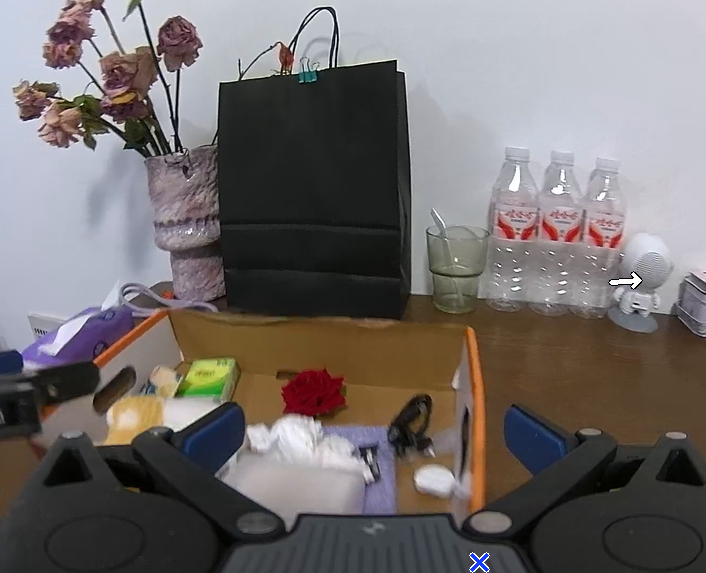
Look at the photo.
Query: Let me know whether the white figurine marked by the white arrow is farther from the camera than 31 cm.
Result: Yes.
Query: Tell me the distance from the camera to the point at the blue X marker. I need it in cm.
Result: 4.3 cm.
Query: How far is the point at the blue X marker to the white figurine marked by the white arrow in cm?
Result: 54.9 cm.
